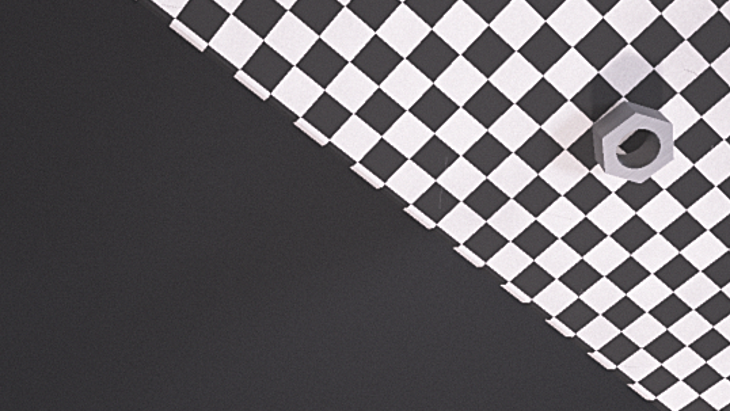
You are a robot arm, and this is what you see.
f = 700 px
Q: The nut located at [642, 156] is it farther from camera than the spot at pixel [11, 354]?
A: nope
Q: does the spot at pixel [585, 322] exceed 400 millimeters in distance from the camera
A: nope
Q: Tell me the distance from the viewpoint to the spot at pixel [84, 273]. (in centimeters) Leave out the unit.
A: 116.2
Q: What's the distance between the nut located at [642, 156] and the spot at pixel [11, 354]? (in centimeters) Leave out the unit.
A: 129.0
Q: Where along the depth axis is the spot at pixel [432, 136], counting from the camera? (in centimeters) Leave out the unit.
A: 20.5
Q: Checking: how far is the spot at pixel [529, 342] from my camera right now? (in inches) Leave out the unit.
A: 48.4
